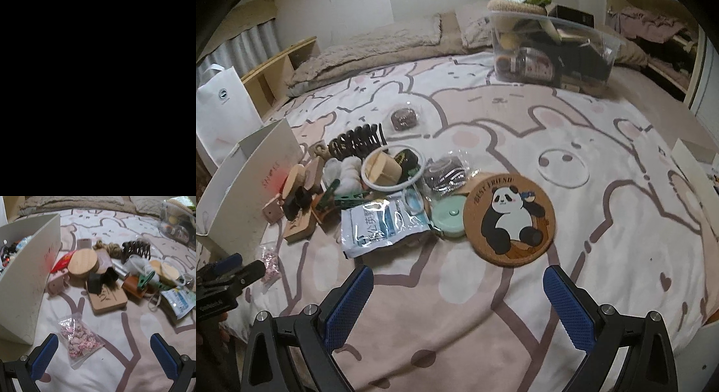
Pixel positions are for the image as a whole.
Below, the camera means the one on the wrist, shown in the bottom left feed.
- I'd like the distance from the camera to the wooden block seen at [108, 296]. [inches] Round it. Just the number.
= 8
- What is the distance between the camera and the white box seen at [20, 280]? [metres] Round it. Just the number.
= 0.11
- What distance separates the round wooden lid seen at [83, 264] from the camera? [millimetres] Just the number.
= 212
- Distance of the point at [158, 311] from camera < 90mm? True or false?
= false
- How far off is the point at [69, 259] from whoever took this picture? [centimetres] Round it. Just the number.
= 23
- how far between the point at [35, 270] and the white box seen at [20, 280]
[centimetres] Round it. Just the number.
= 5
